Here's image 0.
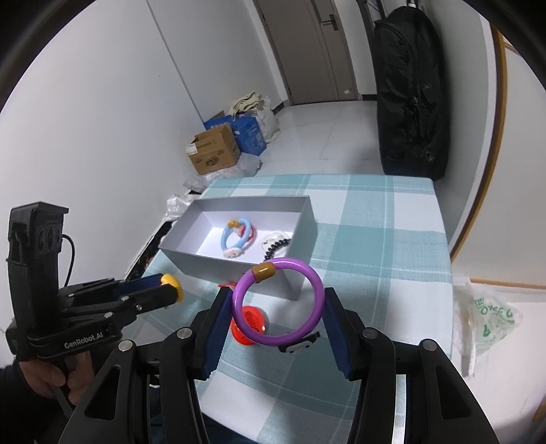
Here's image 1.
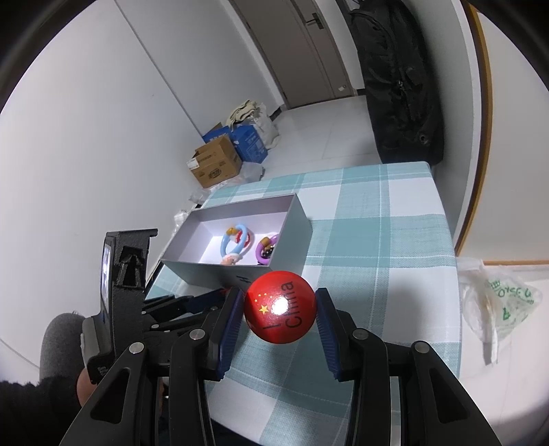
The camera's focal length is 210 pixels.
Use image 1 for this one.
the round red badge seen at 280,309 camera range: 11 centimeters
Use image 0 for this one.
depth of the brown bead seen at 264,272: 11 centimeters
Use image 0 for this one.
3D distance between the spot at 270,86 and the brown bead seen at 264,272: 250 centimeters
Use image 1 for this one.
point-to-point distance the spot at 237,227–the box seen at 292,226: 11 centimeters
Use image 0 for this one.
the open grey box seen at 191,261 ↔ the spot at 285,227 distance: 13 centimeters
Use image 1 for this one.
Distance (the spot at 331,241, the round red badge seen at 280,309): 16 centimeters
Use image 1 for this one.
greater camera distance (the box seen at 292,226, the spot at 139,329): The box seen at 292,226
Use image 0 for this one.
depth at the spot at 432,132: 30 centimeters
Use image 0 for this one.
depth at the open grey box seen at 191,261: 23 centimeters
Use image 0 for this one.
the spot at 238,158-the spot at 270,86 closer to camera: The spot at 238,158
